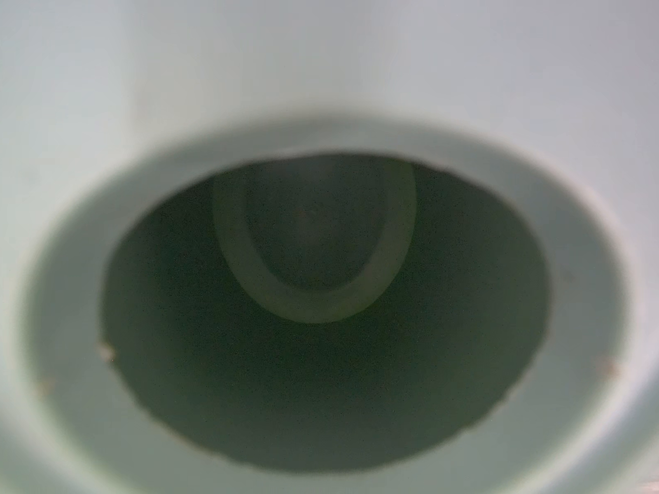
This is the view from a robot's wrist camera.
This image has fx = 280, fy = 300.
What depth would a depth sensor at the camera report for the spot at (103, 461)? (Unit: metres) Round it.
0.05
How far into the scene is the spot at (240, 467), counting from the camera? (Unit: metres) Round it.
0.05
the spot at (18, 171) further from lens than the spot at (236, 470)
Return a boolean.
false
